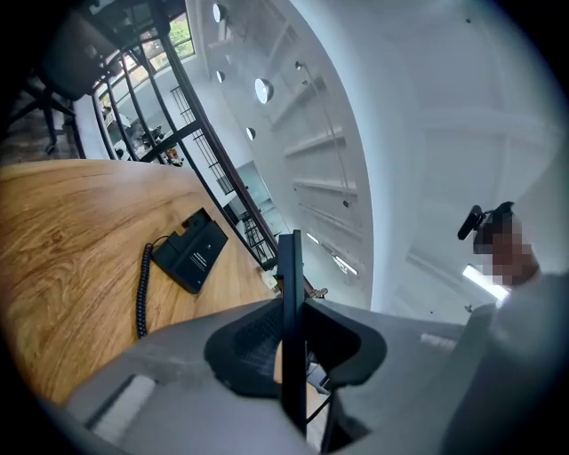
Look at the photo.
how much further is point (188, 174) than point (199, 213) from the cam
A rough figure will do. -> Something like 0.3 m.
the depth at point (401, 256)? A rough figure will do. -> That's 2.4 m.
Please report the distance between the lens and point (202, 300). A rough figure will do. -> It's about 0.3 m away.
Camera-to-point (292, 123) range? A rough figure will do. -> That's 3.9 m.
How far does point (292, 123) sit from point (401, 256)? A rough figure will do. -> I get 5.1 m.
